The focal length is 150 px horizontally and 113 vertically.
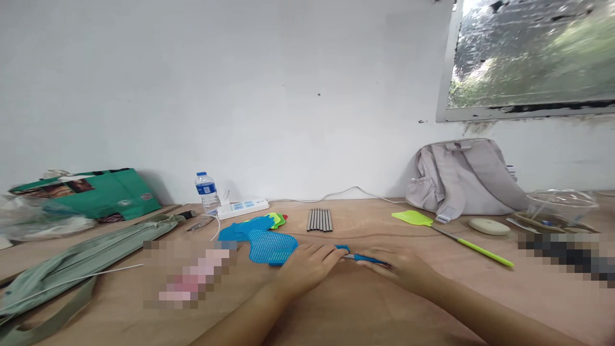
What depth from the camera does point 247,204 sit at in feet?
2.20

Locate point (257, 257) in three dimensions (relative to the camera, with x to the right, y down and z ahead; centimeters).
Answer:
(-10.9, 22.1, 30.8)

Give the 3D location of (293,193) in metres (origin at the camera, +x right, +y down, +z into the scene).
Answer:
(-0.087, 0.118, 0.720)

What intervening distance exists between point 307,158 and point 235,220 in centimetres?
42.6

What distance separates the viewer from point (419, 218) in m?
0.53

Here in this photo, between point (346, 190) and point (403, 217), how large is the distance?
10.22 inches

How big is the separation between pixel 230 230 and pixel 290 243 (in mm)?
323

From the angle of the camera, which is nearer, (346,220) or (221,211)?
(346,220)

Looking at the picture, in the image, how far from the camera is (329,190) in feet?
2.33

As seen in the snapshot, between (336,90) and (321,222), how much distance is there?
65.0cm

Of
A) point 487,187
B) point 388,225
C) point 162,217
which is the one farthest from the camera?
point 162,217

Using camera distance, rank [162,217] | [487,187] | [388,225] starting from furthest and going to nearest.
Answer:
[162,217] > [487,187] > [388,225]

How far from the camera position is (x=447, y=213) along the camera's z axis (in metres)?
0.48

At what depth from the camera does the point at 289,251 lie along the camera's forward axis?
0.953ft

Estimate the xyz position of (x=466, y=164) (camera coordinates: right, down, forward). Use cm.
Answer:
(59.2, -5.2, 58.7)

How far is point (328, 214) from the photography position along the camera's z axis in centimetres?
58.7

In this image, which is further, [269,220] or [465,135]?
[465,135]

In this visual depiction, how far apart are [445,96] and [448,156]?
13.14 inches

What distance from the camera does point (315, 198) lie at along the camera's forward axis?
72.6cm

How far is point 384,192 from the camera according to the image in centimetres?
71.6

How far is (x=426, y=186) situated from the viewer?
0.56 meters

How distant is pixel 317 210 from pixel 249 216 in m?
0.27

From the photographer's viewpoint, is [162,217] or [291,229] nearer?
[291,229]
